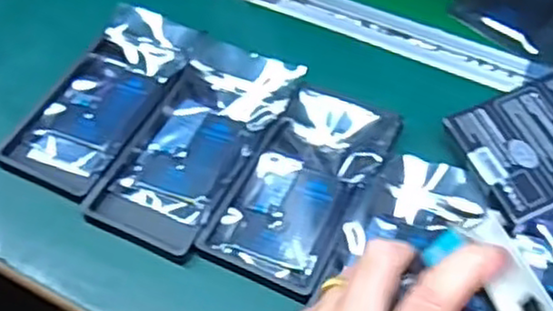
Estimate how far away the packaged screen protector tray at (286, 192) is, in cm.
52.3
